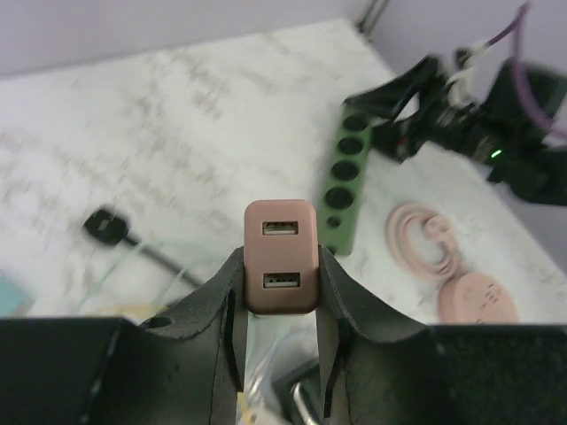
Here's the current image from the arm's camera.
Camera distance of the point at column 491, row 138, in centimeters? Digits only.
39.6
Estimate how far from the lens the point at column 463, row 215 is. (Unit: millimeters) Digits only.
541
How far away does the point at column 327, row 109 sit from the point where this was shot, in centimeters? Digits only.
54.9
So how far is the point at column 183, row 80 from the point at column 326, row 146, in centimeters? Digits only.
22.3
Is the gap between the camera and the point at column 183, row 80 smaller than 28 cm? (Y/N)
N
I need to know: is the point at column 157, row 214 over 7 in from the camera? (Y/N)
Y
